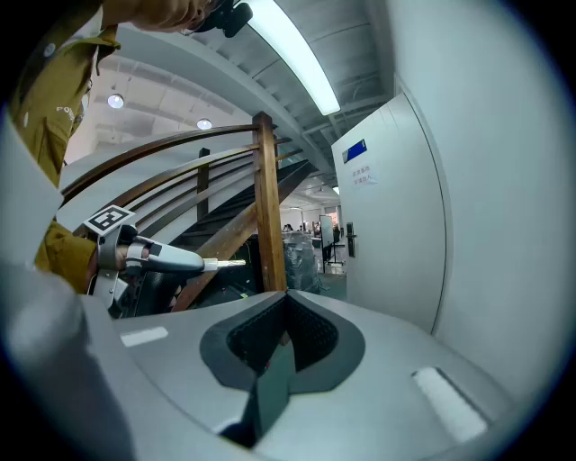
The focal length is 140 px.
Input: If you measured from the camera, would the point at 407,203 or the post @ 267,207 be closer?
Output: The point at 407,203
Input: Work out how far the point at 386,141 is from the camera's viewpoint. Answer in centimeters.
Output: 76.6 centimeters
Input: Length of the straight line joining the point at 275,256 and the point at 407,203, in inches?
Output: 41.2 inches
